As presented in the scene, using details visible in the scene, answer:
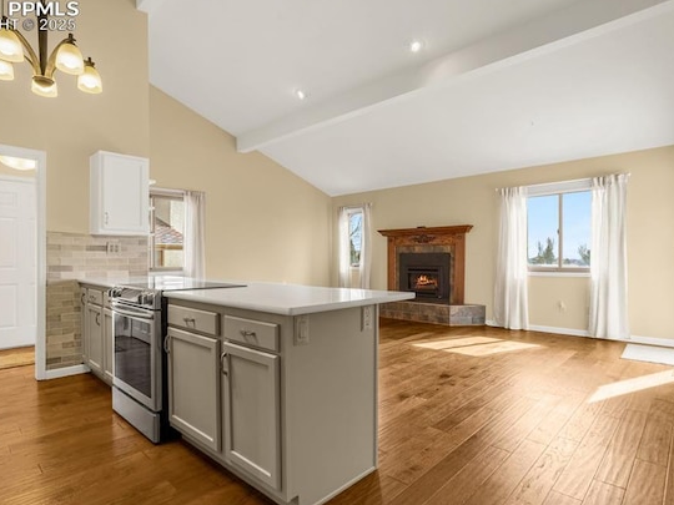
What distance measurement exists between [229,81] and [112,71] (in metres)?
1.73

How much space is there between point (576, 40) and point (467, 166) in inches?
120

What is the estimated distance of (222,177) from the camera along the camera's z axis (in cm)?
677

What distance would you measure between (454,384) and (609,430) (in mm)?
1137

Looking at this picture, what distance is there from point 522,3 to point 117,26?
394 centimetres

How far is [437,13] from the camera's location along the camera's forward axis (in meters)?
3.70

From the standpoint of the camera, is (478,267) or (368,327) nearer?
(368,327)

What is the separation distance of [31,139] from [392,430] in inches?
157

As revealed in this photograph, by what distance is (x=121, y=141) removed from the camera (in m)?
4.12

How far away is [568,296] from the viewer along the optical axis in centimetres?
579

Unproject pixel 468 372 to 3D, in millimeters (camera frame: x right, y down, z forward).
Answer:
(1266, 1158, 3865)

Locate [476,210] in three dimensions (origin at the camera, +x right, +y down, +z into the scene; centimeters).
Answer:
(230, -70, 666)

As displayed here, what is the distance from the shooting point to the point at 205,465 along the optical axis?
2070mm

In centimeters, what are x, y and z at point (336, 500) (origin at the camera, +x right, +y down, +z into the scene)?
(-1, 113, 180)

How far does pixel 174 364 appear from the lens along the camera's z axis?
87.4 inches

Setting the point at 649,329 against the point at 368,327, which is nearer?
the point at 368,327

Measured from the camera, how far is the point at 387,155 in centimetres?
666

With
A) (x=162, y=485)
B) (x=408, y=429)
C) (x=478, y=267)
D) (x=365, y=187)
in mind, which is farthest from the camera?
(x=365, y=187)

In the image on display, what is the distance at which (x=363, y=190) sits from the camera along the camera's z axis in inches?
320

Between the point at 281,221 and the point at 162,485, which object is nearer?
the point at 162,485

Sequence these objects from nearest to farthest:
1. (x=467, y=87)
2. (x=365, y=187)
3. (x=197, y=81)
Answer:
1. (x=467, y=87)
2. (x=197, y=81)
3. (x=365, y=187)

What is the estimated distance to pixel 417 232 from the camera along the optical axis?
7.25 metres

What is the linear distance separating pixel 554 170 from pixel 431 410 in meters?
4.56
